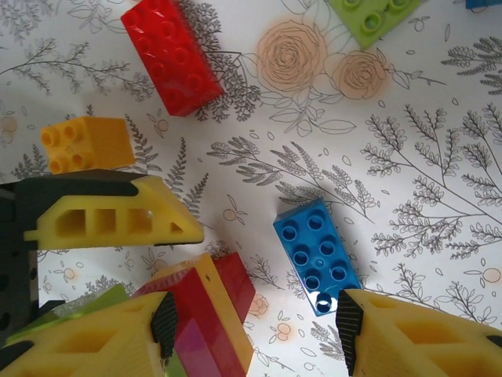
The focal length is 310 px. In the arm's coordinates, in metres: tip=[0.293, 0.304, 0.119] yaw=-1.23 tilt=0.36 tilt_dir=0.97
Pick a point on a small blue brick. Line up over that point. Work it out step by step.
Small blue brick: pixel (309, 237)
Going straight down, the gripper lands at: (286, 230)
Error right in the picture ≈ 0.013 m
Error up in the picture ≈ -0.005 m
Picture right, in the arm's axes = (cos(yaw), sin(yaw)) = (cos(-1.23), sin(-1.23)) = (0.334, -0.942)
Picture up, in the arm's axes = (-sin(yaw), cos(yaw)) = (0.942, 0.334)
Move = error right × picture right + error up × picture up = 0.013 × (0.334, -0.942) + (-0.005) × (0.942, 0.334) = (0.000, -0.014) m
Target = tip + move = (0.293, 0.304) + (0.000, -0.014) = (0.293, 0.290) m
Distance to move = √(0.000² + (-0.014)²) = 0.014 m
Lined up already (within 0.02 m)? 0.014 < 0.02, so yes
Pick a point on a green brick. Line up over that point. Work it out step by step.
Green brick: pixel (369, 19)
Going straight down, the gripper lands at: (286, 230)
Error right in the picture ≈ 0.042 m
Error up in the picture ≈ 0.111 m
Picture right, in the arm's axes = (cos(yaw), sin(yaw)) = (cos(-1.23), sin(-1.23)) = (0.334, -0.942)
Picture up, in the arm's axes = (-sin(yaw), cos(yaw)) = (0.942, 0.334)
Move = error right × picture right + error up × picture up = 0.042 × (0.334, -0.942) + 0.111 × (0.942, 0.334) = (0.119, -0.002) m
Target = tip + move = (0.293, 0.304) + (0.119, -0.002) = (0.412, 0.302) m
Distance to move = √(0.119² + (-0.002)²) = 0.119 m
Lined up already (within 0.02 m)? 0.119 ≥ 0.02, so no
